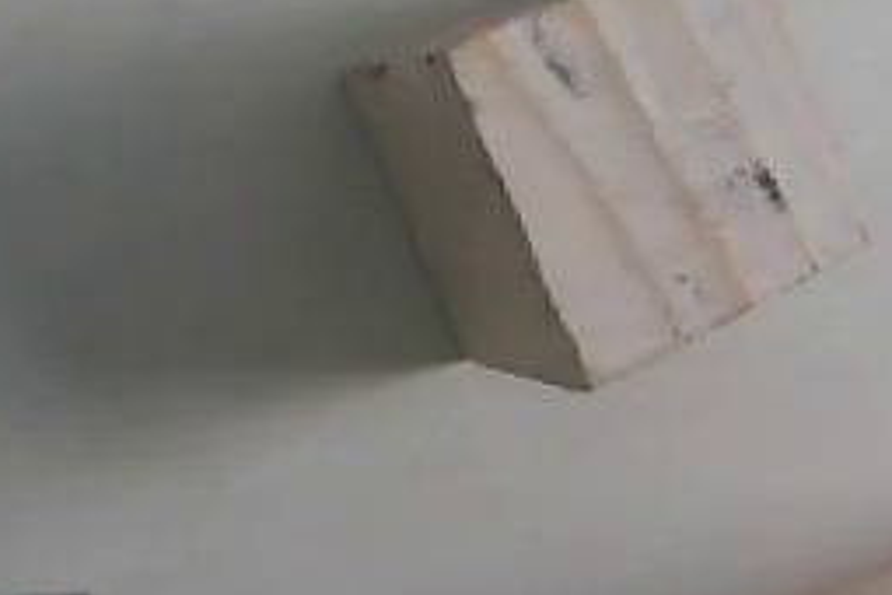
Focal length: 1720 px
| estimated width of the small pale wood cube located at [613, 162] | 0.063 metres |
